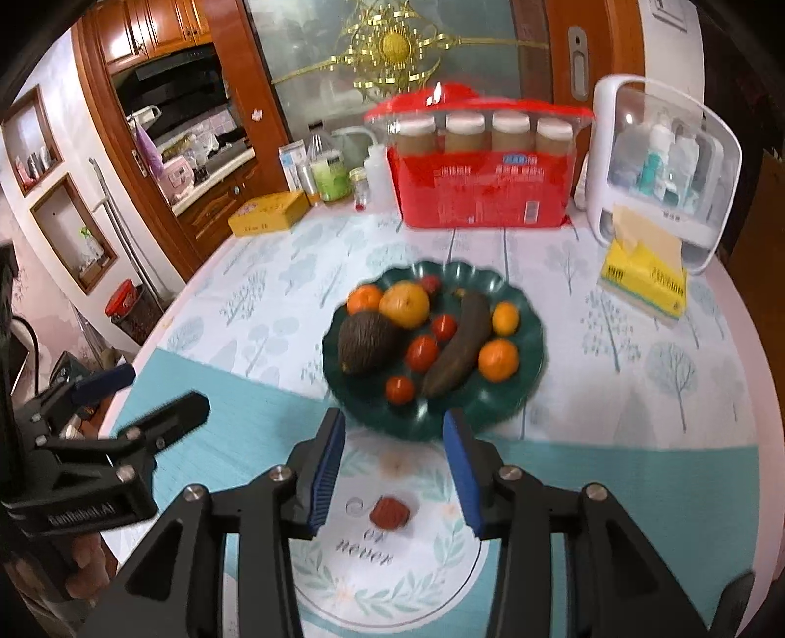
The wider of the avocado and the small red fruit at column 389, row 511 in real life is the avocado.
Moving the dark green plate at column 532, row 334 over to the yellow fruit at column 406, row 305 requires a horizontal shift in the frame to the left.
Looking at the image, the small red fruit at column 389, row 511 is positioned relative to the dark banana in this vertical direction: down.
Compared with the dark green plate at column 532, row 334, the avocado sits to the left in the photo.
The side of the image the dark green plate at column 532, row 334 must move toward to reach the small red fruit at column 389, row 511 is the left.
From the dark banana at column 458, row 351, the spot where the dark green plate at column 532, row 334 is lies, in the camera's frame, 9 cm right, 2 cm up and 1 cm forward.
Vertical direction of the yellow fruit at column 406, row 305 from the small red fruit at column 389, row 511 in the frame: up
